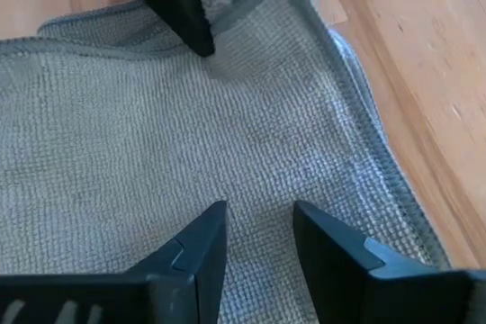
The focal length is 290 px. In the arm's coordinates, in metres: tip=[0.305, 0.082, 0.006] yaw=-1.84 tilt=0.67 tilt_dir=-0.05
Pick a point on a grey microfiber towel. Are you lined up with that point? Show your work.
Grey microfiber towel: at (135, 130)
Spot straight below the gripper: (264, 215)
Error right in the picture ≈ -0.058 m
Error up in the picture ≈ 0.039 m
Picture right, in the arm's axes = (cos(yaw), sin(yaw)) = (cos(-1.84), sin(-1.84)) = (-0.266, -0.964)
Picture up, in the arm's axes = (-sin(yaw), cos(yaw)) = (0.964, -0.266)
Move = error right × picture right + error up × picture up = -0.058 × (-0.266, -0.964) + 0.039 × (0.964, -0.266) = (0.053, 0.046) m
Goal = tip + move = (0.305, 0.082) + (0.053, 0.046) = (0.358, 0.128) m
Length of the move = √(0.053² + 0.046²) = 0.070 m
Lined up (within 0.02 m)? 0.070 ≥ 0.02, so no
